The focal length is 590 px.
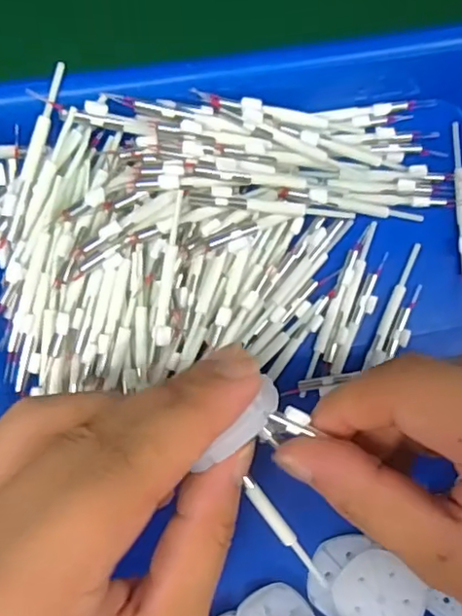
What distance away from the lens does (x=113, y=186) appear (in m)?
0.245

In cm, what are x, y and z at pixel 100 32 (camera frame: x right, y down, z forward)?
(-15.3, -32.3, 78.3)

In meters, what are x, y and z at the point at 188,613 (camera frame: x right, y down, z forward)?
(-0.013, 0.089, 0.163)

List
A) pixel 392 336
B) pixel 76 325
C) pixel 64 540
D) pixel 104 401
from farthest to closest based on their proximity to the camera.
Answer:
1. pixel 392 336
2. pixel 76 325
3. pixel 104 401
4. pixel 64 540

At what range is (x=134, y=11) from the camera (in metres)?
0.788

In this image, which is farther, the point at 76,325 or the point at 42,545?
the point at 76,325

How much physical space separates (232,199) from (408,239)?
0.274 feet

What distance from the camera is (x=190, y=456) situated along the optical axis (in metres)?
0.154

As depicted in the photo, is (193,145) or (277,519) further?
(193,145)

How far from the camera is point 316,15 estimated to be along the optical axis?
79.7cm

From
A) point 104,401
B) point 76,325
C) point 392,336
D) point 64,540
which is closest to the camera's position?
point 64,540

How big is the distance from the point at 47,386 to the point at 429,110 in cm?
20.4

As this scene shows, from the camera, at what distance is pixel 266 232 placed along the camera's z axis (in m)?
0.259

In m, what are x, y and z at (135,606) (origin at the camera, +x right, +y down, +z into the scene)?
(-0.027, 0.085, 0.161)

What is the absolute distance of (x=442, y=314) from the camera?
0.269 m

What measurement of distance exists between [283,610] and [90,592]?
0.125 meters

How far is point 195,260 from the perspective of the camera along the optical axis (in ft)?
0.828

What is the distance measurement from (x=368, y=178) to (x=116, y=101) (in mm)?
109

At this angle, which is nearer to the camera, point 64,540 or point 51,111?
point 64,540

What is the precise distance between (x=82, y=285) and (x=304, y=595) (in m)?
0.160

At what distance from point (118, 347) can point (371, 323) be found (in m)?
0.111

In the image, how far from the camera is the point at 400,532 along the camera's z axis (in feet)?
0.557

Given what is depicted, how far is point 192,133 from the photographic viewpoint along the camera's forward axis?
0.807ft
